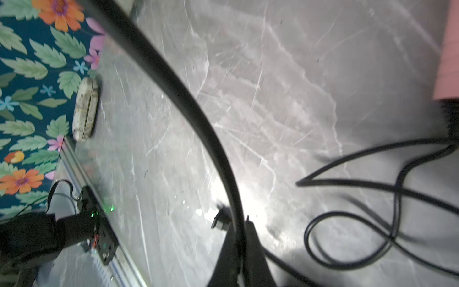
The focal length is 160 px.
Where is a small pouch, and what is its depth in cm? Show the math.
Position in the image: (85, 111)
Endpoints: (80, 140), (92, 78)
Size in the image = sqrt((92 - 80)^2 + (140 - 78)^2) = 63 px
Actual size: about 16.0 cm
Depth = focal length * actual size / size in the image = 160 * 16.0 / 63 = 40.6 cm
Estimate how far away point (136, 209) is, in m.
0.348
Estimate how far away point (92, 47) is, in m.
0.485
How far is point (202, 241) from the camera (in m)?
0.261
